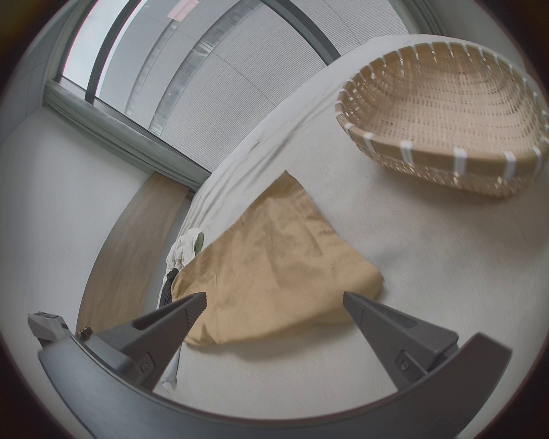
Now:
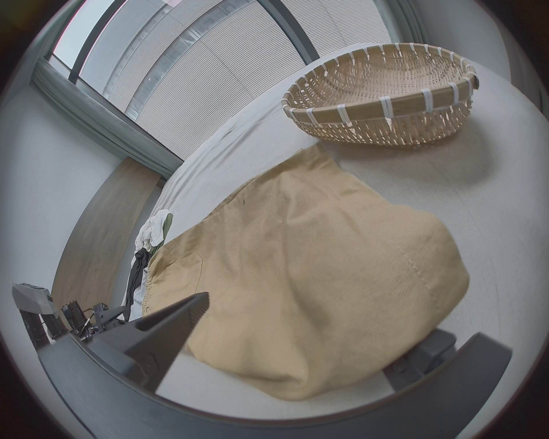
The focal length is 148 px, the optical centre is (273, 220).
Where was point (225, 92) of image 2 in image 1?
[247, 101]
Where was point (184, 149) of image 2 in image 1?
[210, 162]
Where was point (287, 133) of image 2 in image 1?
[333, 149]
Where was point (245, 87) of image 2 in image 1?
[266, 94]
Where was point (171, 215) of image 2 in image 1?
[202, 235]
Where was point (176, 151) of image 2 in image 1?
[203, 164]
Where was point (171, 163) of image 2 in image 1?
[198, 176]
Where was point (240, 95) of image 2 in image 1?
[262, 103]
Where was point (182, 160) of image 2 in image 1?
[209, 173]
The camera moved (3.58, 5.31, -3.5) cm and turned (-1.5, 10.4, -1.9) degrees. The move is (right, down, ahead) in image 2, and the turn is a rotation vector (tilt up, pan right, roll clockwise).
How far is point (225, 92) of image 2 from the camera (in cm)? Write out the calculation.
In image 1: (247, 101)
Lens distortion: too large to triangulate
Depth ~ 84.4 cm
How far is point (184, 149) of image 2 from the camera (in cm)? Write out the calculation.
In image 1: (210, 162)
Lens distortion: too large to triangulate
Depth ~ 111.5 cm
